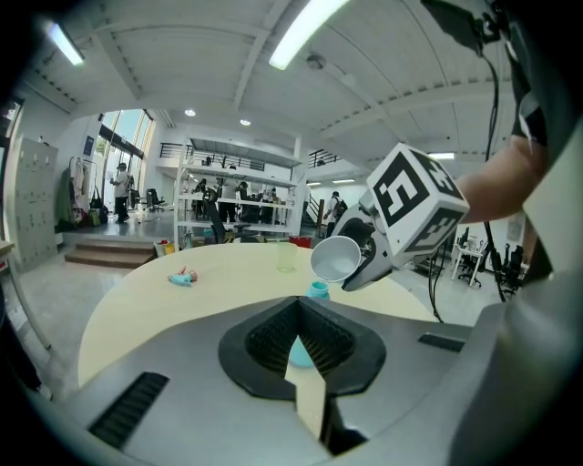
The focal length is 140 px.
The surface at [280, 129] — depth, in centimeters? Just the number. 239.3
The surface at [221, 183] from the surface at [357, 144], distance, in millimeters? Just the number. 3304
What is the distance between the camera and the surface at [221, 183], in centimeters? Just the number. 241.1
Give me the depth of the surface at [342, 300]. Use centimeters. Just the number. 37.0
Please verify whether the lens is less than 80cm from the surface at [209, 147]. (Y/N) N
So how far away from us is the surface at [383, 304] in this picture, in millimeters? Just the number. 354
